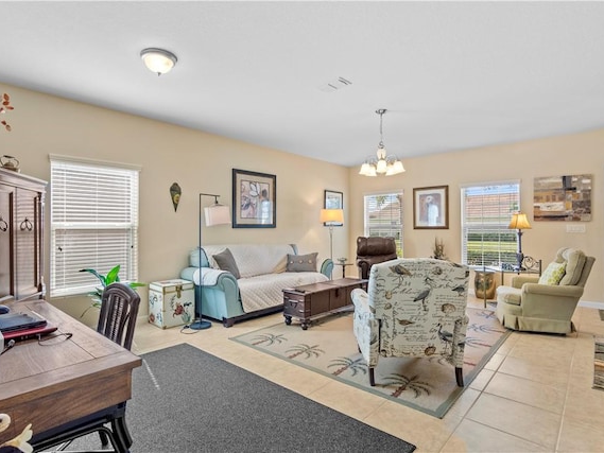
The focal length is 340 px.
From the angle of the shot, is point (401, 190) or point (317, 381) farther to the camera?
point (401, 190)

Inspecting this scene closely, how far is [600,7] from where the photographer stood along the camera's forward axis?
2194 millimetres

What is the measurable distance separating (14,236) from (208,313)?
7.80 feet

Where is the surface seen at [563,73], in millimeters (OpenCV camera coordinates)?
(2346, -1376, 3118)

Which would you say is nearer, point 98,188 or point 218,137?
point 98,188

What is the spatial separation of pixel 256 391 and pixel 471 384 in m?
1.65

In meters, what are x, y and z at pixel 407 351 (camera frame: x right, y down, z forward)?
(0.78, 0.94, 2.57)

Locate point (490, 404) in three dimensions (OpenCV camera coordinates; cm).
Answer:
(129, 122, 236)

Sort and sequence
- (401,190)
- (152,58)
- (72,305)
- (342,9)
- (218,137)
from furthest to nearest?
(401,190), (218,137), (72,305), (152,58), (342,9)

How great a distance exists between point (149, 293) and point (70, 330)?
118 inches

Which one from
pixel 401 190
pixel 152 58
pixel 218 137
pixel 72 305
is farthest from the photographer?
pixel 401 190

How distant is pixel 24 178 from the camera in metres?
2.61

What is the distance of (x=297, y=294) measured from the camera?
4106mm

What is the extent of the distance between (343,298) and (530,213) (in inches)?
135

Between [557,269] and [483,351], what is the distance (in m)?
1.50

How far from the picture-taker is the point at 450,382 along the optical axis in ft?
8.77

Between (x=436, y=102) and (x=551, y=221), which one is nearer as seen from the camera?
(x=436, y=102)

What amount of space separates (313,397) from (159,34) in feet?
9.31

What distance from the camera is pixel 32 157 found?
11.1ft

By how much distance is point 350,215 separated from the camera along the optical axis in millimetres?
7787

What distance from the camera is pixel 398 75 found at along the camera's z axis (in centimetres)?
314

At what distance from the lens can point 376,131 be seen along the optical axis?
4941 mm

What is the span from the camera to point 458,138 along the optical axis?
5373mm
